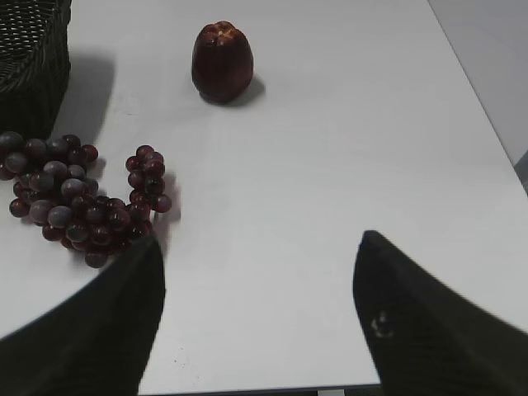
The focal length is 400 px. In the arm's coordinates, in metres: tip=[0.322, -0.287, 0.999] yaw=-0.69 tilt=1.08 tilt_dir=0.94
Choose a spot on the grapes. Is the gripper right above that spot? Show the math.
Grapes: at (78, 203)
Going straight down, the gripper lands: below the picture
Error right in the picture ≈ -0.159 m
Error up in the picture ≈ 0.132 m
Picture right, in the arm's axes = (cos(yaw), sin(yaw)) = (cos(-0.69), sin(-0.69)) = (0.771, -0.637)
Picture up, in the arm's axes = (-sin(yaw), cos(yaw)) = (0.637, 0.771)
Move = error right · picture right + error up · picture up = -0.159 · (0.771, -0.637) + 0.132 · (0.637, 0.771) = (-0.039, 0.203) m
Goal = tip + move = (0.322, -0.287) + (-0.039, 0.203) = (0.283, -0.084) m
Length of the move = √((-0.039)² + 0.203²) = 0.207 m
Lined up (within 0.02 m)? 0.207 ≥ 0.02, so no
